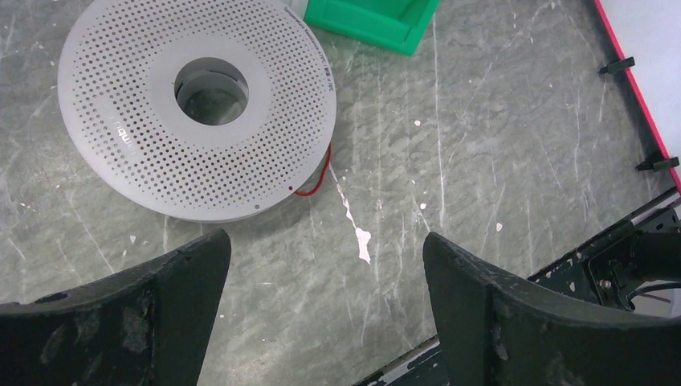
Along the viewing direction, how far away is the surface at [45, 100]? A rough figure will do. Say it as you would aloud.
two hundred eighty-seven millimetres

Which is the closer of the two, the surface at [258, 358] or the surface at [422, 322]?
the surface at [258, 358]

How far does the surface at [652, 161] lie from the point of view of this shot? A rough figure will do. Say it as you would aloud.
four hundred ninety-three millimetres

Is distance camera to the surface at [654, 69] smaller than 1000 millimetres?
yes

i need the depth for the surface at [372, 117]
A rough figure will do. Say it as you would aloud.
three hundred eighty millimetres

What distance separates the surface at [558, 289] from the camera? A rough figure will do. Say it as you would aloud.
four hundred thirty-five millimetres

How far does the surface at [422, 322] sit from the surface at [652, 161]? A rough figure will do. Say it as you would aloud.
four hundred twenty-three millimetres

